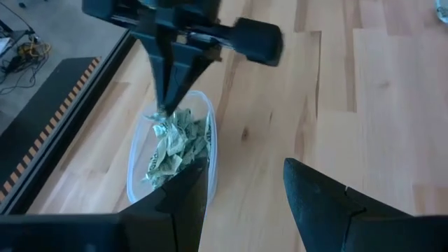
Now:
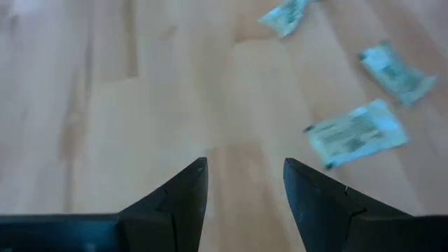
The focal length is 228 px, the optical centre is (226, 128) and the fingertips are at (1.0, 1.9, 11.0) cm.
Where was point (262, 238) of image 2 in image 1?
out of view
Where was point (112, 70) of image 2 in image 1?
[334, 102]
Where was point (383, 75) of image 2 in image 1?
out of view
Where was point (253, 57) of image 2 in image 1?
out of view
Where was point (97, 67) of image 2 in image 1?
[323, 98]
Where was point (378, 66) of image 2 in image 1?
out of view
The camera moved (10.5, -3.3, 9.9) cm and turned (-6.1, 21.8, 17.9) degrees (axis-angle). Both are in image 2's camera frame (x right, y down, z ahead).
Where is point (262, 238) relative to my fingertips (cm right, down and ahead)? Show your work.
In image 1: out of view, so can't triangulate
Estimated depth ≈ 14.4 cm
Right of the camera = (x - centre x) * depth / focal length = (262 - 226) * 14.4 / 228 = 2.3 cm
Down from the camera = (y - centre y) * depth / focal length = (238 - 128) * 14.4 / 228 = 6.9 cm
Offset = (right, down, depth) - fingertips = (2.3, 6.9, 14.4) - (1.0, 1.9, 11.0) = (1.3, 5.0, 3.4) cm
Between the fingers? no
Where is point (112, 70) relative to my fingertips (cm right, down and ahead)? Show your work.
In image 1: (334, 102)
Lens distortion: small
Without the rotation = (334, 102) rotated by (6.1, -21.8, -17.9) degrees = (227, 63)
Shift in x = 227 - 112 = 115 px
Pixels from centre = 227 - 226 = 1 px
Depth = (focal length * move right - pixels from centre * move ahead) / shift = (228 * 10.5 - 1 * 9.9) / 115 = (2394 - 9.9) / 115 = 2384.1 / 115 = 20.7 cm
Right of the camera = (x - centre x) * depth / focal length = (112 - 226) * 20.7 / 228 = -10.3 cm
Down from the camera = (y - centre y) * depth / focal length = (70 - 128) * 20.7 / 228 = -5.3 cm
Offset = (right, down, depth) - fingertips = (-10.3, -5.3, 20.7) - (1.0, 1.9, 11.0) = (-11.3, -7.2, 9.7) cm
Between the fingers? no
